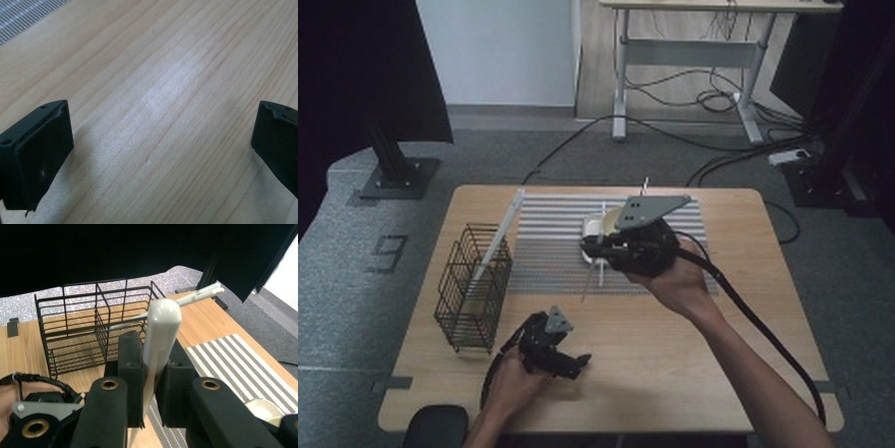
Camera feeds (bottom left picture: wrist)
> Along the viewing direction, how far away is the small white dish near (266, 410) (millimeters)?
421 mm.
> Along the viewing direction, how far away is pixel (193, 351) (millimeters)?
495 mm.
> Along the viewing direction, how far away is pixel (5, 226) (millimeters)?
905 mm.
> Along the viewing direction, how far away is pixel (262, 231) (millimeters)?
1251 mm.
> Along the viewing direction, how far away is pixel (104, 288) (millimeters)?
1615 mm.
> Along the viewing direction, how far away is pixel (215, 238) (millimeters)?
1441 mm.
